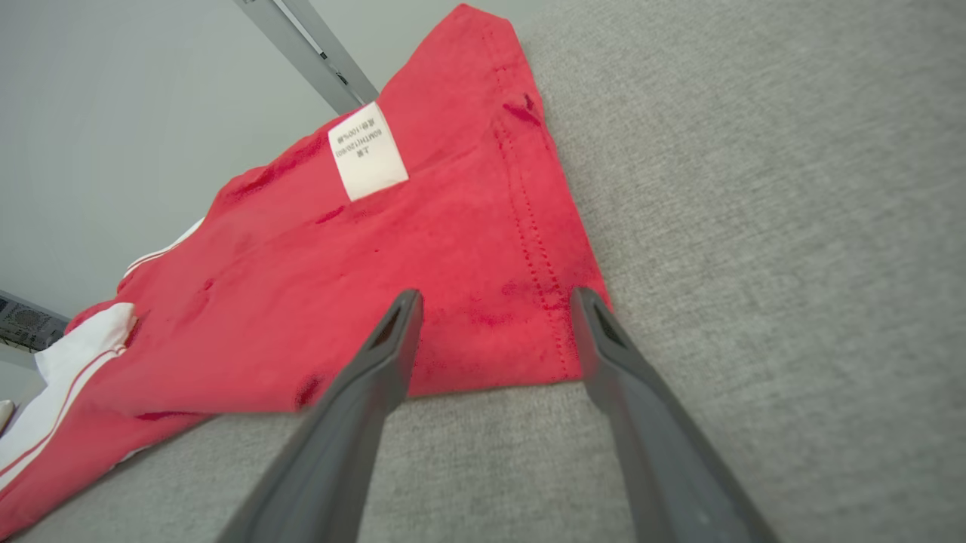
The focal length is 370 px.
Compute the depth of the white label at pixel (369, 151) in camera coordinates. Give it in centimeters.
15.5
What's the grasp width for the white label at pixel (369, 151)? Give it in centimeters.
2.7
